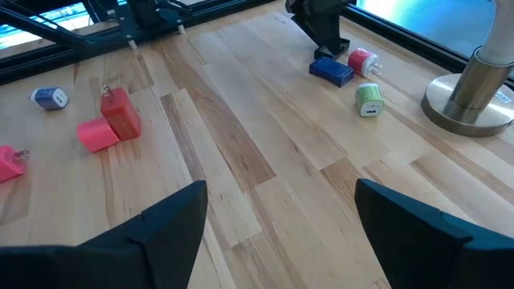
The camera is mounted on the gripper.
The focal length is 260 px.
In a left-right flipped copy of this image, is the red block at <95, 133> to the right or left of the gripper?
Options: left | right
right
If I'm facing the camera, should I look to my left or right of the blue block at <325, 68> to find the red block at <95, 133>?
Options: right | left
right
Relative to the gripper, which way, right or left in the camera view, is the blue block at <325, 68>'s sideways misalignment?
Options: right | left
right
